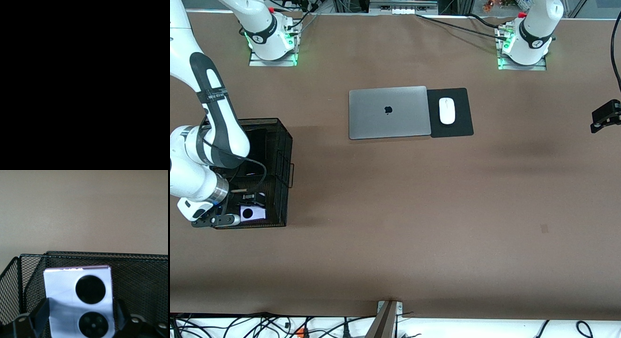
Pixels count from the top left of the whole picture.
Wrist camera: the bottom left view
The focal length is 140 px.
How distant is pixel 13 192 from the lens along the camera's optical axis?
0.242 metres

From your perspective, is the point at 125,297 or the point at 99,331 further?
the point at 125,297

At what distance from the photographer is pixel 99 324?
14.3cm

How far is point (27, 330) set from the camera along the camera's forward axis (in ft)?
0.318

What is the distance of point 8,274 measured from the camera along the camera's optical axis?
0.153 metres

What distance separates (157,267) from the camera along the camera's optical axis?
0.202 m

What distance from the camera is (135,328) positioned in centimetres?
9.6

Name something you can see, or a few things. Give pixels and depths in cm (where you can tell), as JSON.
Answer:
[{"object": "lilac-white phone", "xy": [68, 289], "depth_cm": 14.6}, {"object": "black mesh basket", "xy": [120, 254]}]

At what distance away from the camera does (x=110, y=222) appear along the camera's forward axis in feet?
0.700

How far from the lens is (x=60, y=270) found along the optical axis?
0.146m

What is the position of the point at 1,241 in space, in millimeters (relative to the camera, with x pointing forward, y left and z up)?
(253, 149, 22)

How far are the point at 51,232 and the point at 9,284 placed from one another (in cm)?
11.0

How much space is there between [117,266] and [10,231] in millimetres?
197

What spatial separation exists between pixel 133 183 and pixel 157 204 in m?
0.050

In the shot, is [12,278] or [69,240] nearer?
[12,278]

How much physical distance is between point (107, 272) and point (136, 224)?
111 millimetres

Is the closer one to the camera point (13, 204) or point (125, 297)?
point (125, 297)

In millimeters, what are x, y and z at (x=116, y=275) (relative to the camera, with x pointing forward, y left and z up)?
(215, -52, -34)
